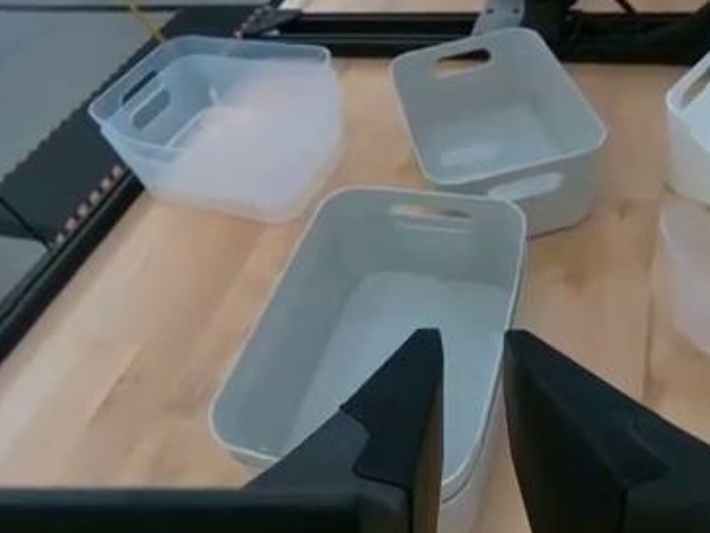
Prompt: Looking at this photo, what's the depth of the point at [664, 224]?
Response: 48 cm

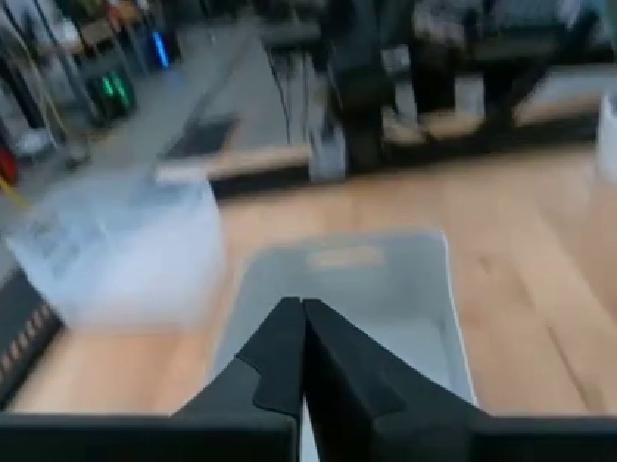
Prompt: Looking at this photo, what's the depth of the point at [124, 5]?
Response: 435 cm

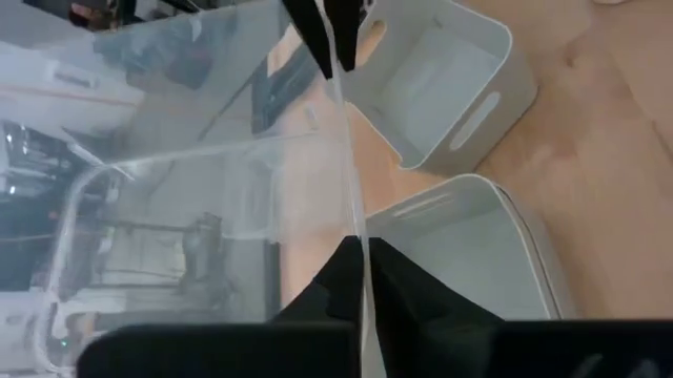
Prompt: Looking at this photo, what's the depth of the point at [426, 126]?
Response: 39 cm

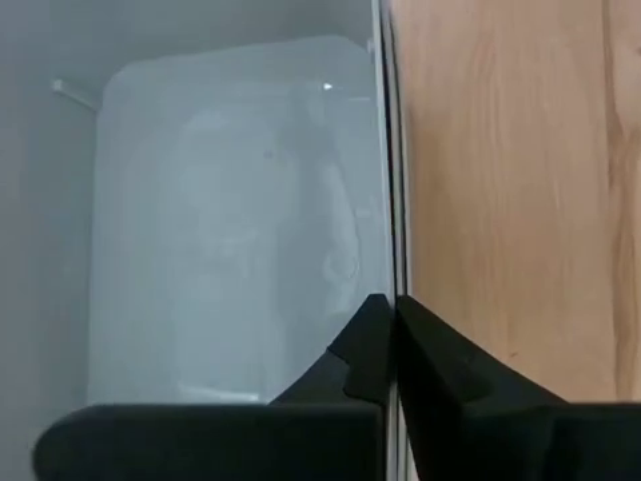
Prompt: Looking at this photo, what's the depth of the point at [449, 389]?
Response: 6 cm

